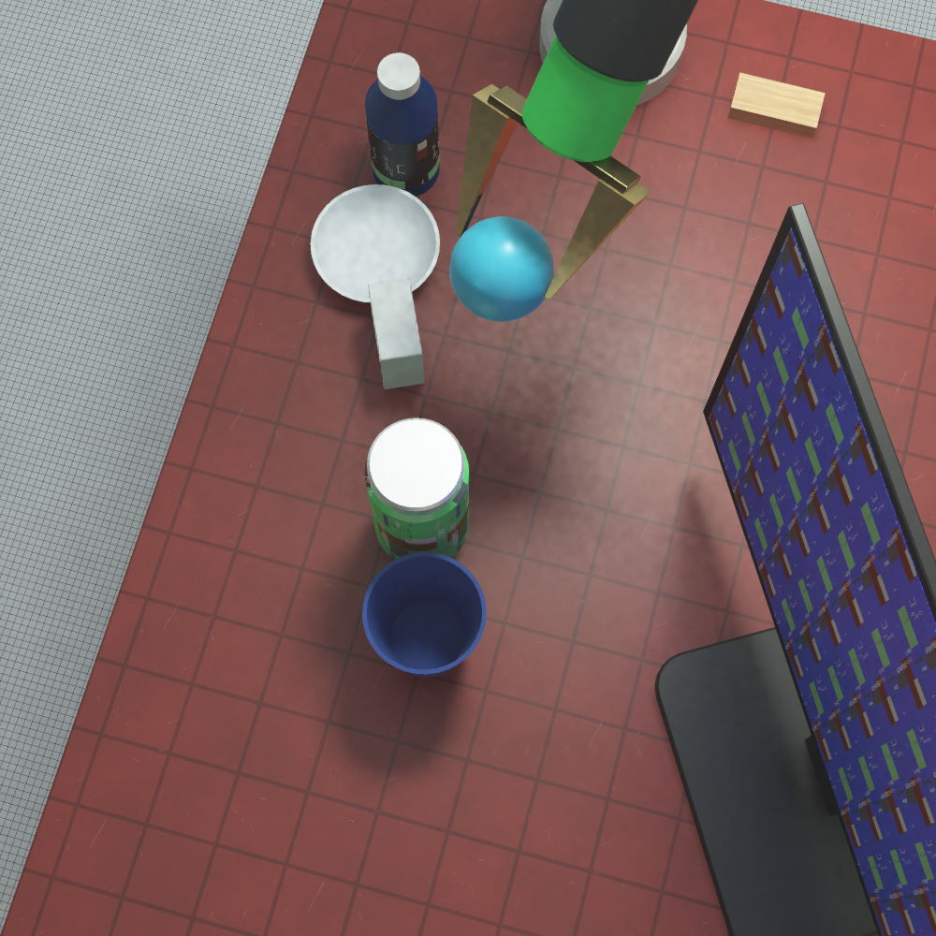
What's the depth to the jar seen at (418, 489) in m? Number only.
1.04
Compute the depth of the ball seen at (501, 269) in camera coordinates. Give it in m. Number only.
1.00
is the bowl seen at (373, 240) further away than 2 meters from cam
No.
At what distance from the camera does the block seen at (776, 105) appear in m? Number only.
1.28
